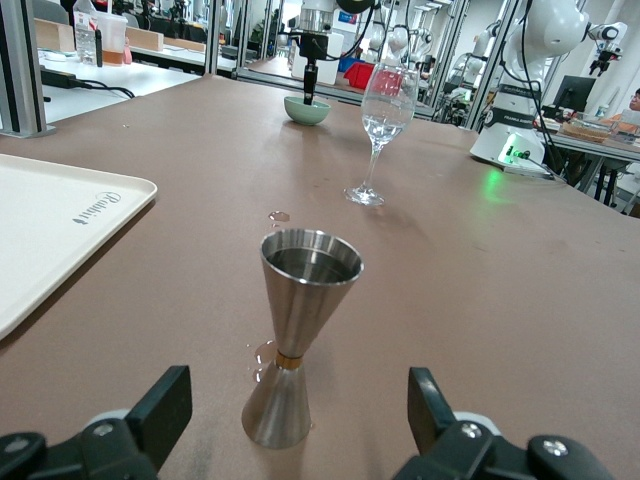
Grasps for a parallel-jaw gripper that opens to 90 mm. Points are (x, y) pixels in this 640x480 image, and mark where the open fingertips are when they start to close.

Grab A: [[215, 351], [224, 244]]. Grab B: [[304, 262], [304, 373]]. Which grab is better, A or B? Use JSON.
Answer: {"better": "B", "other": "slips"}

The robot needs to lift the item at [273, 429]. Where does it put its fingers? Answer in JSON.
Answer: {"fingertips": [[229, 291], [371, 320]]}

